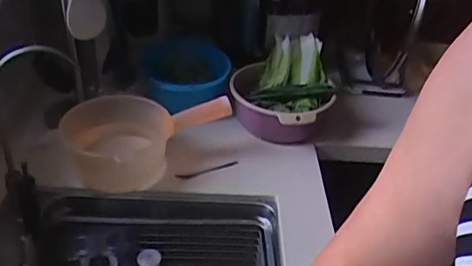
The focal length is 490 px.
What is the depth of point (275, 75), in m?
0.954
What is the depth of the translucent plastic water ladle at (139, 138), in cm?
90.1
